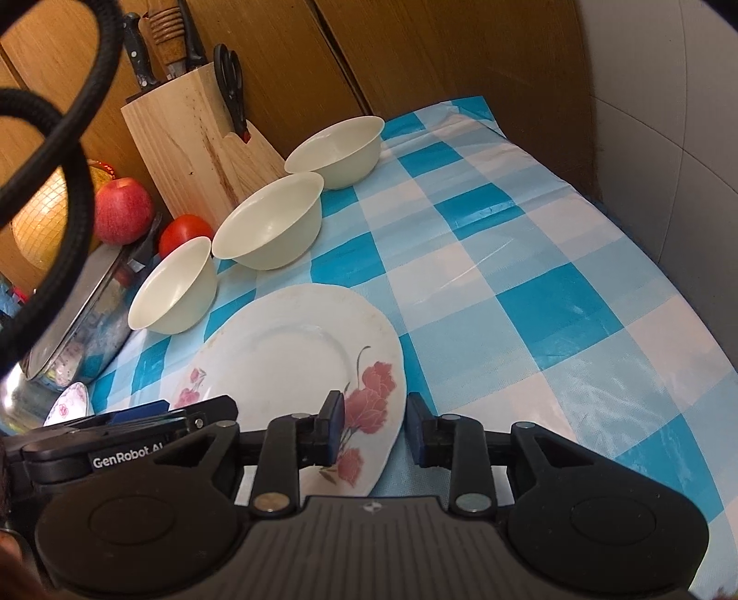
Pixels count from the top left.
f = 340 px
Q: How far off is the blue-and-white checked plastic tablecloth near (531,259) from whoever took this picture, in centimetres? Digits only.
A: 19.8
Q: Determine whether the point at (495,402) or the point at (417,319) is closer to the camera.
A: point at (495,402)
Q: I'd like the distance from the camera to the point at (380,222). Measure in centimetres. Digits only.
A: 27.9
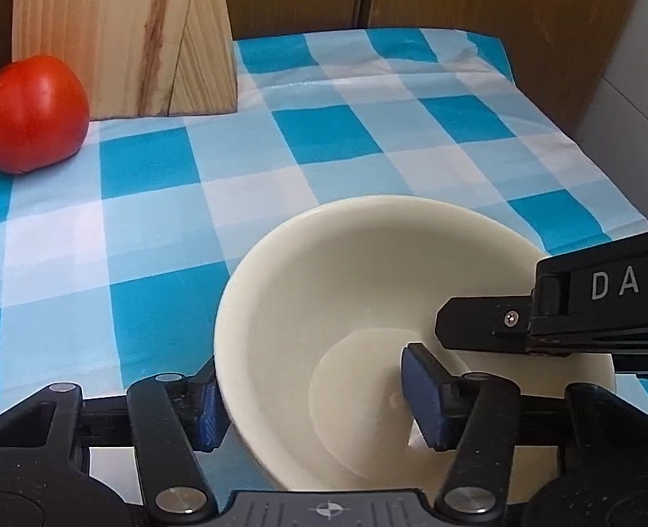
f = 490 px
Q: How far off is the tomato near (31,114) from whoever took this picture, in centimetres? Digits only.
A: 21.8
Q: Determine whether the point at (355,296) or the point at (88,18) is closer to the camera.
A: point at (355,296)
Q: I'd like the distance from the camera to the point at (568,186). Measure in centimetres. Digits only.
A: 29.8
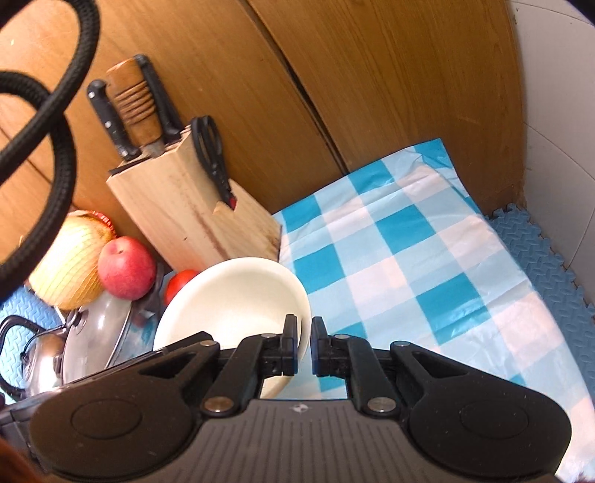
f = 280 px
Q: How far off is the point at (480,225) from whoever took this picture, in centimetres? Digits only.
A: 25.0
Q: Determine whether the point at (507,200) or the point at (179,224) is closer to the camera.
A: point at (179,224)
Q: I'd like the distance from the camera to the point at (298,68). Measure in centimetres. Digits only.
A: 26.8
